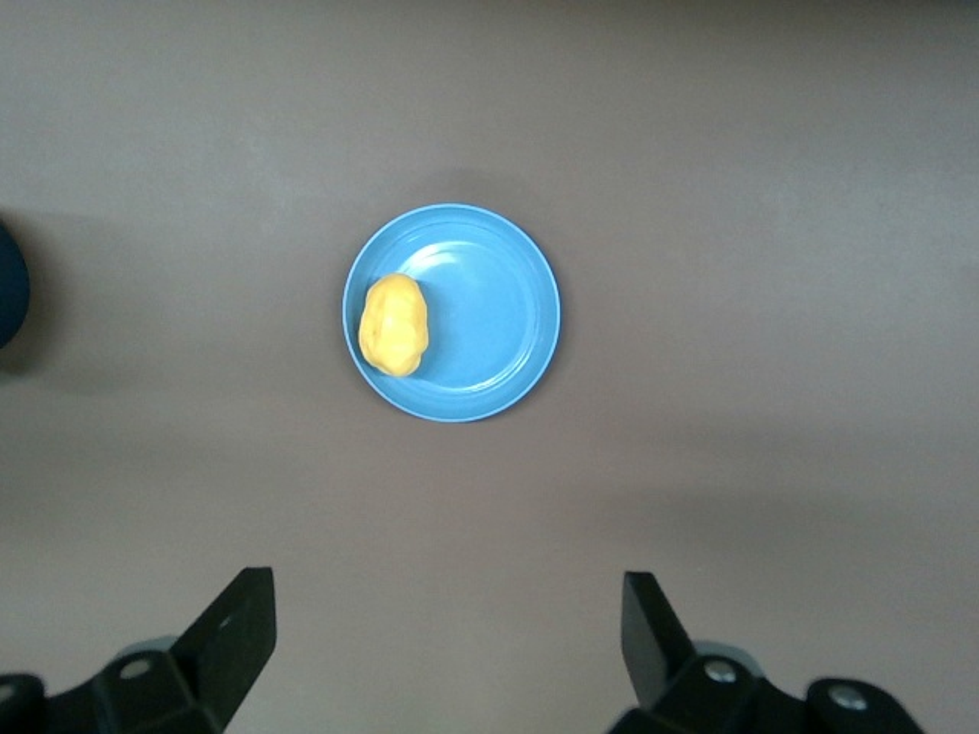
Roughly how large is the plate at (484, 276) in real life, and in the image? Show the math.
Real size ≈ 19.8 cm
Opposite edges: (451, 204), (451, 421)
Apparent size = 421 - 204 = 217 px
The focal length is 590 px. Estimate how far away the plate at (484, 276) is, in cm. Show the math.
Depth = focal length × real size / apparent size = 590 × 19.8 / 217 = 53.8 cm
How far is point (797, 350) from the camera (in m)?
0.554
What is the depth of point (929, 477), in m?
0.568
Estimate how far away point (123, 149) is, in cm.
54.6
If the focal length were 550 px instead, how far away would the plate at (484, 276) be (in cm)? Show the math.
Depth = focal length × real size / apparent size = 550 × 19.8 / 217 = 50.2 cm
